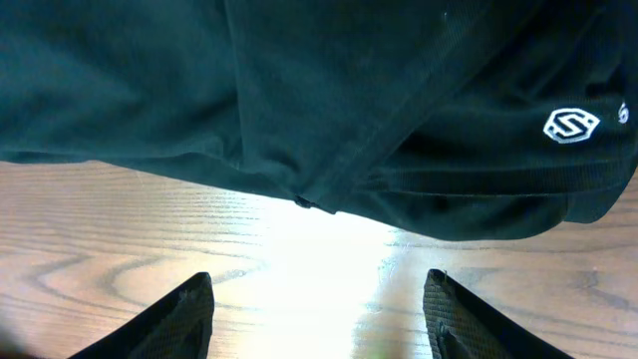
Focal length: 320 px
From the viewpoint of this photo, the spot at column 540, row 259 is 0.211 metres away.
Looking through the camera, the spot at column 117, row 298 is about 0.333 metres away.
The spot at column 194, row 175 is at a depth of 0.213 metres.
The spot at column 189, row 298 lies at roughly 0.079 metres from the camera.
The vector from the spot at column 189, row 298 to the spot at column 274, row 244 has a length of 0.174 metres.
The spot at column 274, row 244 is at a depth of 0.251 metres.
